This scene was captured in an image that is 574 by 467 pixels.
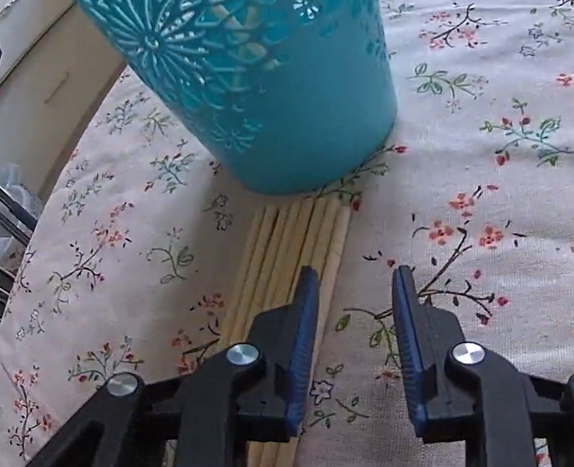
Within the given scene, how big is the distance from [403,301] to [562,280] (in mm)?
64

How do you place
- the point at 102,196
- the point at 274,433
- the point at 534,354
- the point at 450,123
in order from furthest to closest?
the point at 102,196 > the point at 450,123 > the point at 534,354 > the point at 274,433

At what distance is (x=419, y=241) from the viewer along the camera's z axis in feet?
0.49

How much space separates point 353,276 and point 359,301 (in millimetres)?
11

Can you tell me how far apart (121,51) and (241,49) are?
4.9 centimetres

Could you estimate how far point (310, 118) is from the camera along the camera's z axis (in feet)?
0.49

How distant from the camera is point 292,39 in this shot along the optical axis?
4.65 inches

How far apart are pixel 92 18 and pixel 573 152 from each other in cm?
19.7

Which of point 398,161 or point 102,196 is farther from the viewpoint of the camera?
point 102,196

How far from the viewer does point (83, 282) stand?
218mm

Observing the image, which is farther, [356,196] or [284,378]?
[356,196]

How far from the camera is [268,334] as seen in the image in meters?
0.10

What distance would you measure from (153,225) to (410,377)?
17.4 centimetres

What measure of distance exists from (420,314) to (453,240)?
59 mm

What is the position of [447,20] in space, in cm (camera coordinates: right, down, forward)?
(9.8, -13.3, 20.8)

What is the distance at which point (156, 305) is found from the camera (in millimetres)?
185

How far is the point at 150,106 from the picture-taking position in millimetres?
289

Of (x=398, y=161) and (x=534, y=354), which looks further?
(x=398, y=161)

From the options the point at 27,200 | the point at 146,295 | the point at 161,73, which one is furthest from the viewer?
the point at 27,200

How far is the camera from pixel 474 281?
0.13m

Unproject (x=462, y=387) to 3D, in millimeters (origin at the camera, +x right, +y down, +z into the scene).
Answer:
(35, 33, 73)

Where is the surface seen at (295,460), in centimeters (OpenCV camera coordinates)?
(0.0, 8.0, 12.3)

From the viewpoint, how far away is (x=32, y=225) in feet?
2.01
